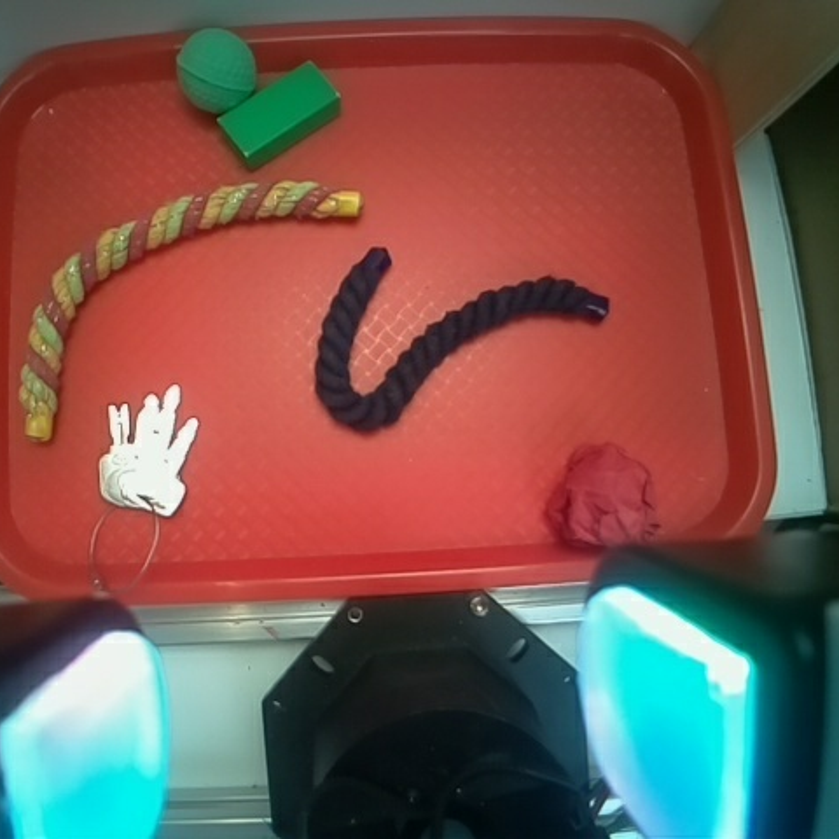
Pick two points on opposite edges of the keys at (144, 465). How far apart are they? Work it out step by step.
True span: about 5.9 cm
Endpoints: (136, 509), (157, 397)
Span in pixels = sqrt((157 - 136)^2 + (509 - 397)^2) = 114 px
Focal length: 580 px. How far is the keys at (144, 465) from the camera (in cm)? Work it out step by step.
Depth = focal length * true span / span in pixels = 580 * 5.9 / 114 = 30.0 cm
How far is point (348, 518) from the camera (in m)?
0.300
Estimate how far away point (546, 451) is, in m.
0.304
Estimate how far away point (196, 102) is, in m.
0.304
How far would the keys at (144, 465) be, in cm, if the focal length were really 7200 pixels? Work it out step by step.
Depth = focal length * true span / span in pixels = 7200 * 5.9 / 114 = 372.6 cm
